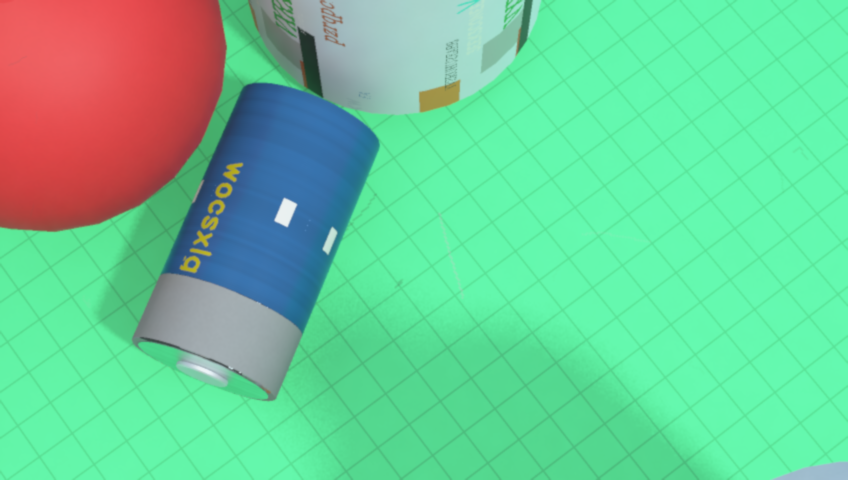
Q: I'd like the distance from the camera to the battery located at (x=258, y=241). I need it in centimeters.
A: 37.2cm.
Q: If I'm looking through this camera, how far away is point (x=371, y=154), in centimeters?
A: 39.1cm.
Q: How far are point (x=525, y=465) and the battery located at (x=258, y=241) from each other, in centimeters?
A: 7.7cm.
